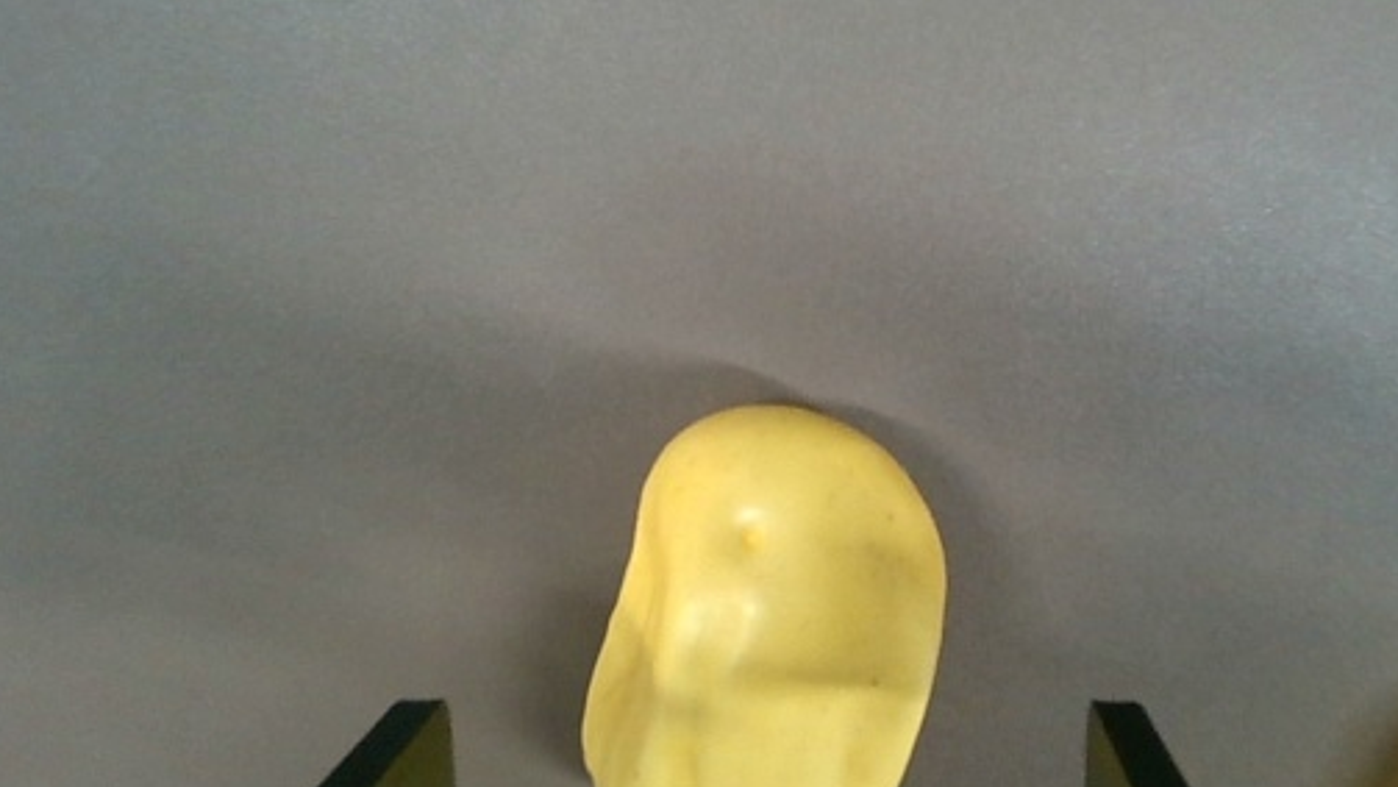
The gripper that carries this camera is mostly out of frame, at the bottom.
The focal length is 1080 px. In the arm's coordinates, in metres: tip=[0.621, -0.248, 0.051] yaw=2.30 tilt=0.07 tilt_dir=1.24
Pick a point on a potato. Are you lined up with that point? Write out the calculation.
Potato: pixel (771, 693)
Where the gripper would land: (774, 721)
Gap right in the image: about 0.000 m
Gap up in the image: about 0.006 m
Image right, in the arm's axes = (cos(yaw), sin(yaw)) = (cos(2.30), sin(2.30)) = (-0.666, 0.746)
Image up, in the arm's axes = (-sin(yaw), cos(yaw)) = (-0.746, -0.666)
Move = gap right * image right + gap up * image up = 0.000 * (-0.666, 0.746) + 0.006 * (-0.746, -0.666) = (-0.004, -0.004) m
Goal = tip + move = (0.621, -0.248) + (-0.004, -0.004) = (0.617, -0.252) m
Distance to move = sqrt((-0.004)^2 + (-0.004)^2) = 0.006 m
Lined up (within 0.02 m)? 0.006 < 0.02, so yes
